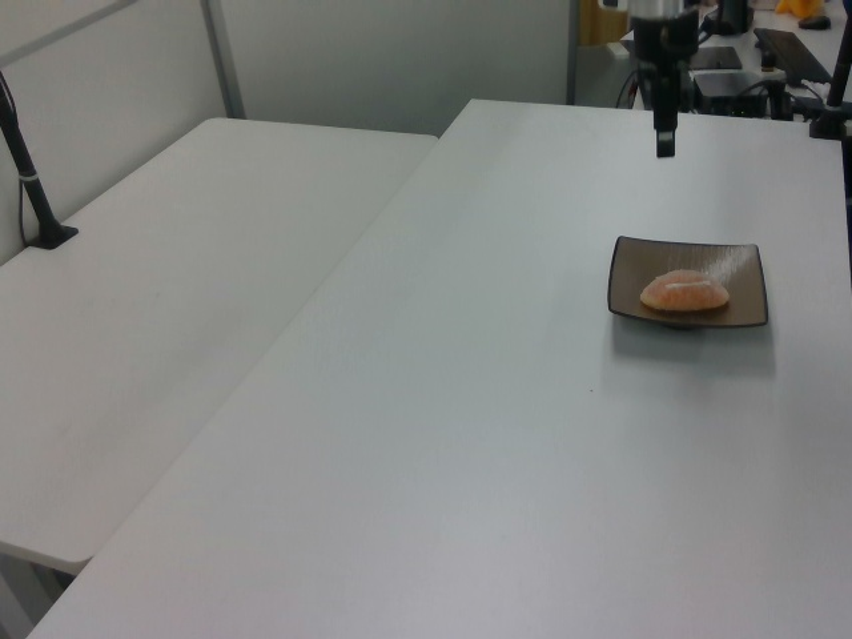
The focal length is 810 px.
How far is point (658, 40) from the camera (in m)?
0.956
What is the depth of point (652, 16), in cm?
93.8
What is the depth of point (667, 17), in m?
0.944
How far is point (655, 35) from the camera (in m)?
0.954
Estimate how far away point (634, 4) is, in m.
0.949
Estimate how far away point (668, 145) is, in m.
1.001
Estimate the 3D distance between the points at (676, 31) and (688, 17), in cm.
3.1
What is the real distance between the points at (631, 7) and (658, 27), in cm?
4.0
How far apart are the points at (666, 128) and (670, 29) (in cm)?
11.2
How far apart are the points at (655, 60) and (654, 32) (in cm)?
3.3
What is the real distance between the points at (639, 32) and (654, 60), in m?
0.037
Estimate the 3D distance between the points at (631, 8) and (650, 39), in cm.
4.2
